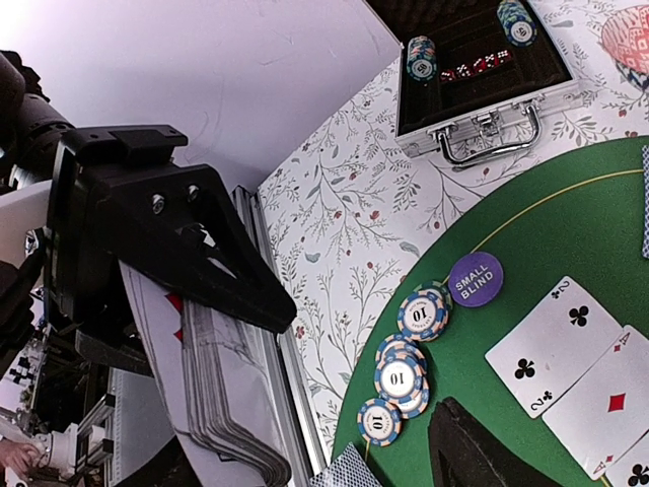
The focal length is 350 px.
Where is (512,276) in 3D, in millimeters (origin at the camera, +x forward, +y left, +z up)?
(237, -142, -26)

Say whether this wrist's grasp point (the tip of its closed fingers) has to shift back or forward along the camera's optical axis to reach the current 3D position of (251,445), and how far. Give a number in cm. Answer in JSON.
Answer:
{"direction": "back", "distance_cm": 1.9}

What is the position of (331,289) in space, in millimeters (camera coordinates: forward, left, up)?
(362, -5, -50)

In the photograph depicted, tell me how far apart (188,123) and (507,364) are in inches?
23.01

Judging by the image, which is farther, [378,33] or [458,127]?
[378,33]

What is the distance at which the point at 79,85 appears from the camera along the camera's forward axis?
442 millimetres

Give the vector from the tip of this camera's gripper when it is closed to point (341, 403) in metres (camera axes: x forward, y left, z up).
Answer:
(0.192, -0.012, -0.091)

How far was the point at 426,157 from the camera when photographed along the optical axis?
14.16 inches

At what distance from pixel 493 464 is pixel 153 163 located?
14.7 centimetres

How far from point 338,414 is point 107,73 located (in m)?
0.595

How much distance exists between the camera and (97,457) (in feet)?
1.770

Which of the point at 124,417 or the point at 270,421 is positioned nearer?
the point at 270,421

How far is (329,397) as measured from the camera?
0.298 metres

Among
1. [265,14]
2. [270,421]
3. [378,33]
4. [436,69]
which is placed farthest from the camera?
[378,33]

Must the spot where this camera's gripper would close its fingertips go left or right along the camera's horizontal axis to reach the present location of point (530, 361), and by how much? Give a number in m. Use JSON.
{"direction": "right", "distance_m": 0.137}

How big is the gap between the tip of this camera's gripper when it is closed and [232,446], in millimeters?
32

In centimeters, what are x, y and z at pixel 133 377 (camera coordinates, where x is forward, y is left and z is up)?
(59.9, 39.8, -28.0)

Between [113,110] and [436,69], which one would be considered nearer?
[436,69]

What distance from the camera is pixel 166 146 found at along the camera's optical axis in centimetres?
12.8

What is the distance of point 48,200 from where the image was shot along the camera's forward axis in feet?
0.335

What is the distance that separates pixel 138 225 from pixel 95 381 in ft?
12.575

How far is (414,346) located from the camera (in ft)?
0.844

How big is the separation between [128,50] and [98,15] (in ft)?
0.269

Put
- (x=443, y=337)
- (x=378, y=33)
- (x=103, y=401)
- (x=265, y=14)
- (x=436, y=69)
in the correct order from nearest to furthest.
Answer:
(x=443, y=337)
(x=436, y=69)
(x=265, y=14)
(x=378, y=33)
(x=103, y=401)

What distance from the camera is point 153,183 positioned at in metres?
0.111

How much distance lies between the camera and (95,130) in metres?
0.103

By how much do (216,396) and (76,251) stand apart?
0.077 meters
